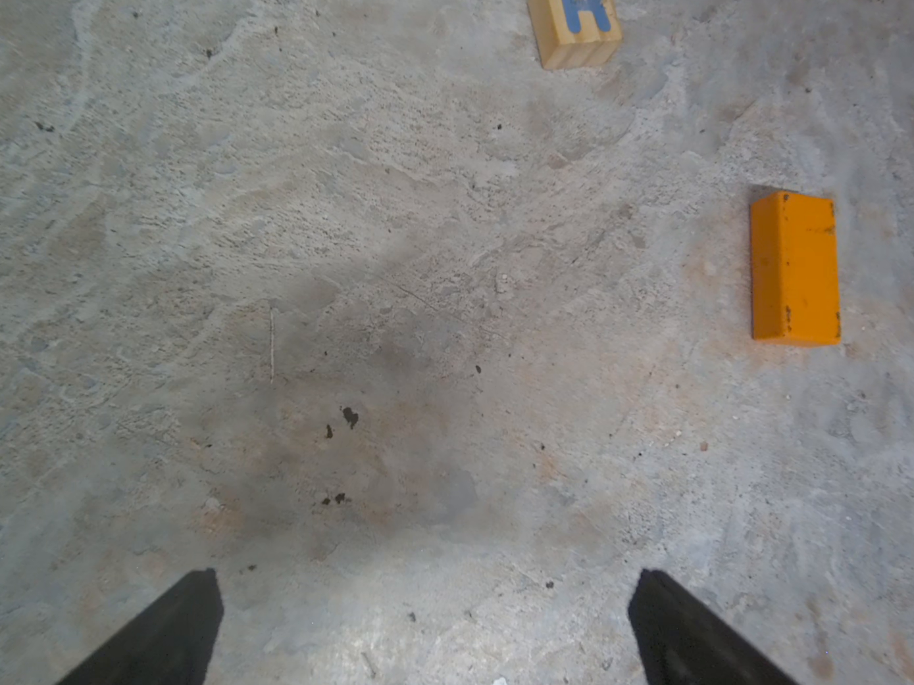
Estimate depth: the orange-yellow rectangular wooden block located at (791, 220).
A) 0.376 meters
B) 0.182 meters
B)

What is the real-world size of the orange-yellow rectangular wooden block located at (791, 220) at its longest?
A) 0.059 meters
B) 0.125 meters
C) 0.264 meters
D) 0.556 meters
A)

